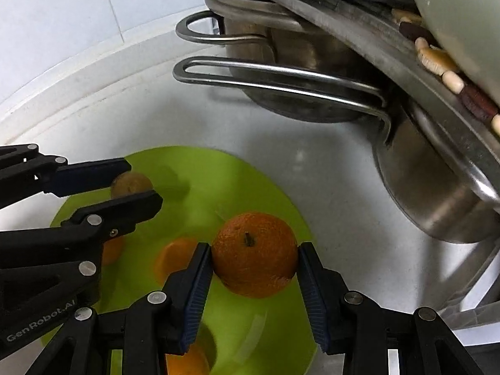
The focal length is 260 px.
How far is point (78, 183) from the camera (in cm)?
12.6
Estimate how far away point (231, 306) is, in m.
0.15
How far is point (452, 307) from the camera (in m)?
0.12
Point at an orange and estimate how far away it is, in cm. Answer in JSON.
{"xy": [254, 249], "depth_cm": 9.8}
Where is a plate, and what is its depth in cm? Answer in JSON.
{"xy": [258, 345], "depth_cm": 13.0}
